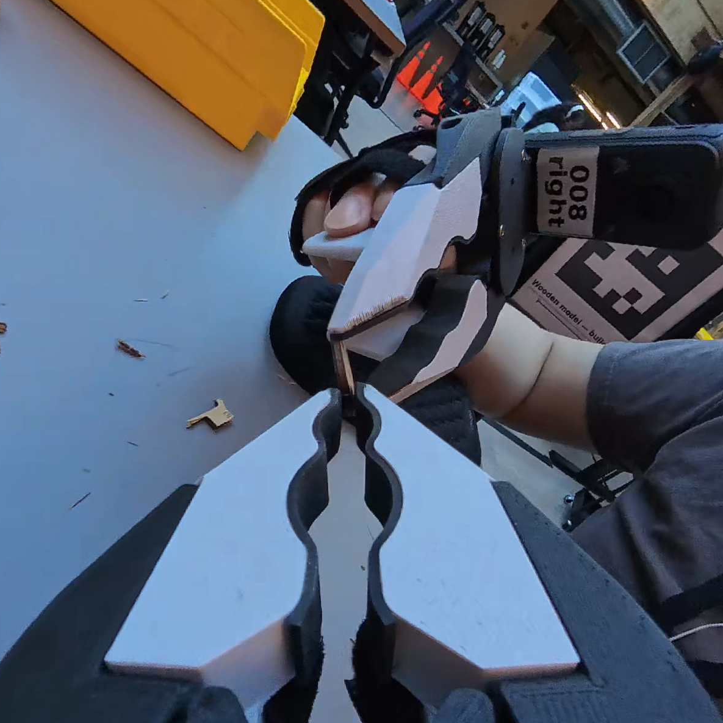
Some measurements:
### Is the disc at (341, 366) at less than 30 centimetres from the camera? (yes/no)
yes

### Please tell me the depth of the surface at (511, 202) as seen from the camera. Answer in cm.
23.6

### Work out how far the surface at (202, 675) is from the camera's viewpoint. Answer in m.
0.058

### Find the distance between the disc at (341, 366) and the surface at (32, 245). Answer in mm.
179

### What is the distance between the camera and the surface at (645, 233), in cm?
23.0

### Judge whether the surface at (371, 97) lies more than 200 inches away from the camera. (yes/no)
no

